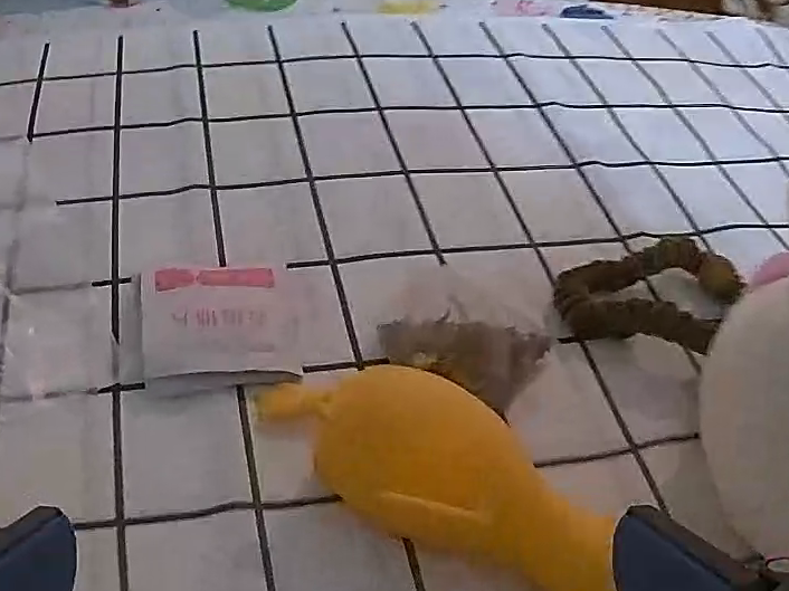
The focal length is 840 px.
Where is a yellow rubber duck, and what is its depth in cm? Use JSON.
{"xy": [412, 449], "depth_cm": 20.3}
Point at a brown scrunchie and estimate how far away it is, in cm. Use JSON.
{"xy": [580, 288], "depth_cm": 28.3}
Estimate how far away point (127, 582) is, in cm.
20.5
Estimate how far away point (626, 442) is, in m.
0.248
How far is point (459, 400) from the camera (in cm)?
21.2
